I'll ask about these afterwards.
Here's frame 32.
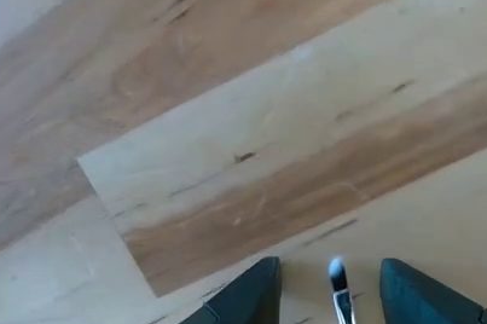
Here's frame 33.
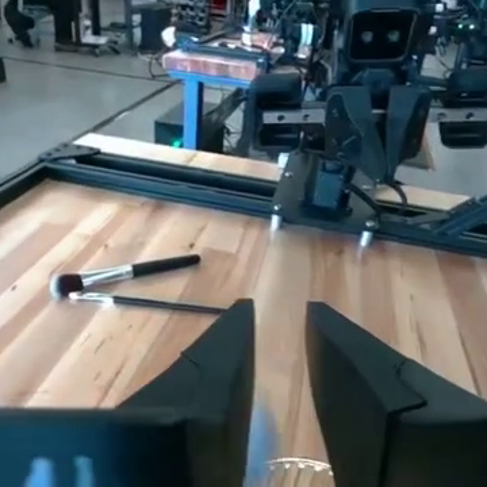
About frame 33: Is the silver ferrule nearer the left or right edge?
Left

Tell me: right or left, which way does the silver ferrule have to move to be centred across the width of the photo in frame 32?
Left

